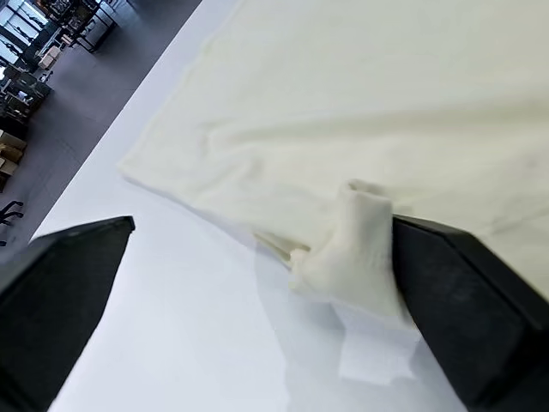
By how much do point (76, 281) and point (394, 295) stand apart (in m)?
0.09

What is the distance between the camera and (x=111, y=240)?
0.09 metres

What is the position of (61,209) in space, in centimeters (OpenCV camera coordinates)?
(-32.9, -1.5, 40.0)

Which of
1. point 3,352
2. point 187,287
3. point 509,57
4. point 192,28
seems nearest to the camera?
point 3,352

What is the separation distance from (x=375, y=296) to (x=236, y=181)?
0.13 m

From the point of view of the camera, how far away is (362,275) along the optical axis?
7.8 cm

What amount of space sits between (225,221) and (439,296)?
0.451 ft

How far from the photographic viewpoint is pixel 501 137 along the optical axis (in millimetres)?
103

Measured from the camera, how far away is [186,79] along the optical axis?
0.36 m

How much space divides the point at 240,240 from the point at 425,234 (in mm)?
114

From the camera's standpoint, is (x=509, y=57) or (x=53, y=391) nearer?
(x=53, y=391)

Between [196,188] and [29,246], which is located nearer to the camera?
[29,246]

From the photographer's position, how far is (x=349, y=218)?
0.255ft

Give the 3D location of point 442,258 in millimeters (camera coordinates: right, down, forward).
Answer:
(41, 10, 64)

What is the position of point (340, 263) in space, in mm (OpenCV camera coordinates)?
(20, 13, 78)

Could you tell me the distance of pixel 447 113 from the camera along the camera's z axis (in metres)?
0.12

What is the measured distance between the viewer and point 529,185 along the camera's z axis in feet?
0.29

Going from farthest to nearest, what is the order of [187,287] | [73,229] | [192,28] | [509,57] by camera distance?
[192,28] > [187,287] > [509,57] > [73,229]

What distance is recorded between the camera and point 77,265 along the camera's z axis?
0.07 metres

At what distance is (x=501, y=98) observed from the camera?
10.7 centimetres

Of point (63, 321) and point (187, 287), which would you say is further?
point (187, 287)

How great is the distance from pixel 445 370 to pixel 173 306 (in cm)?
15.7

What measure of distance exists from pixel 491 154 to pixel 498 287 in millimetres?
77
